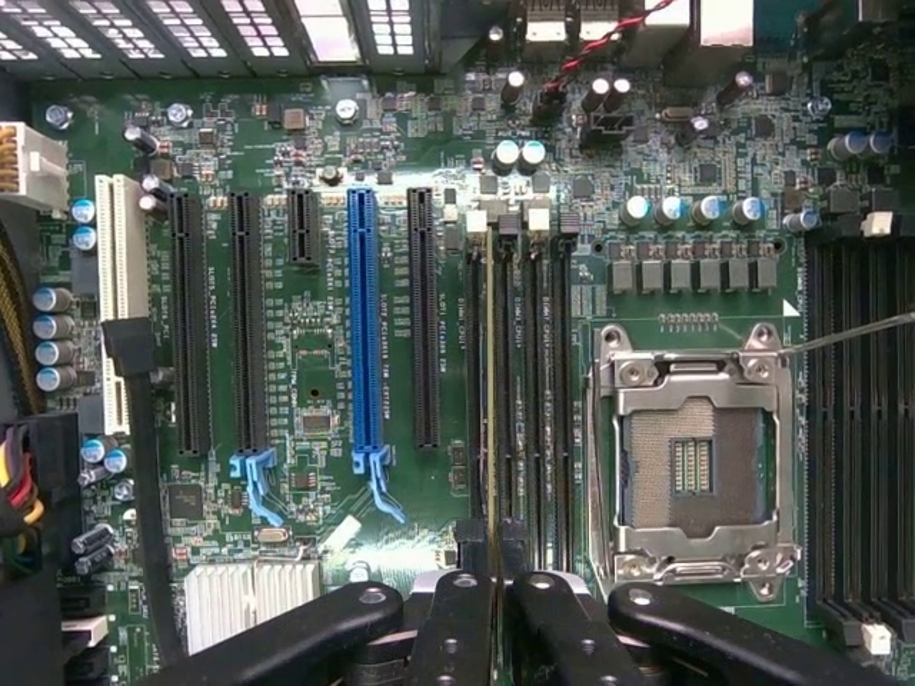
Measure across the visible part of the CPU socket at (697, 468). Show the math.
Physical size ≈ 8.4 cm
Edges: (692, 350), (702, 583)
Size in pixels = sqrt((702 - 692)^2 + (583 - 350)^2) = 233 px
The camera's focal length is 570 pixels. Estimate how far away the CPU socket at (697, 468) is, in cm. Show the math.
Depth = focal length * physical size / size in pixels = 570 * 8.4 / 233 = 20.5 cm
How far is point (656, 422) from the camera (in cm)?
20.2
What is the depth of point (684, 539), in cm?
20.2
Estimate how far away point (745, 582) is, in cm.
20.7
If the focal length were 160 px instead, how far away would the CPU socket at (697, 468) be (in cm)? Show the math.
Depth = focal length * physical size / size in pixels = 160 * 8.4 / 233 = 5.8 cm
